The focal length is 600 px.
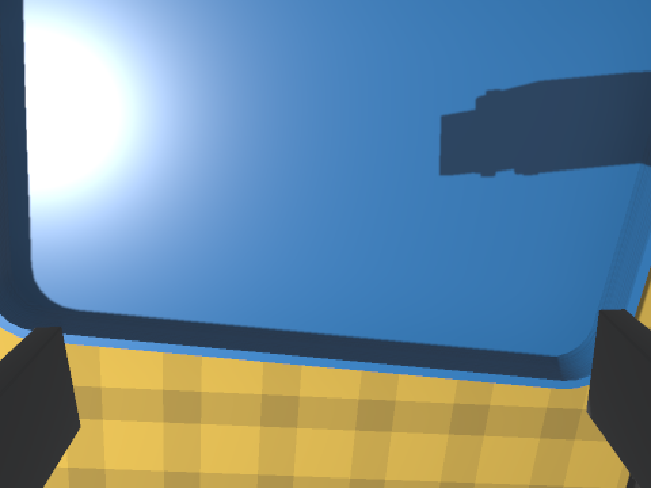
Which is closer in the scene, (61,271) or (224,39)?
(224,39)

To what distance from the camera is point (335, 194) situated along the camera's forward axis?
29.4 centimetres

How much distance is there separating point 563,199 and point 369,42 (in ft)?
0.406

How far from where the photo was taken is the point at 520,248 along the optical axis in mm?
307

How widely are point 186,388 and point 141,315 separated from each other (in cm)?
5.0

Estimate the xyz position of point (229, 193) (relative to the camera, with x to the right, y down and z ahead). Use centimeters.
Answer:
(-4.7, -2.5, 29.2)

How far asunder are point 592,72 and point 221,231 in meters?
0.191

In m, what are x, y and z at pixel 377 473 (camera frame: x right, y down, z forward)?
(0.031, 0.135, 0.353)

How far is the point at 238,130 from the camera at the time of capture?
0.928ft

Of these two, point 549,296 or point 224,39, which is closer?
point 224,39

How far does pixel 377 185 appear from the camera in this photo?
0.293m

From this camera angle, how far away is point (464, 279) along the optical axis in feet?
1.021

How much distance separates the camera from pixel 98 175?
0.287 metres

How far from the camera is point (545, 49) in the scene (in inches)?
10.85

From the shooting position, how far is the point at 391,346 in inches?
12.47

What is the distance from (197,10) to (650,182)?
0.736 ft
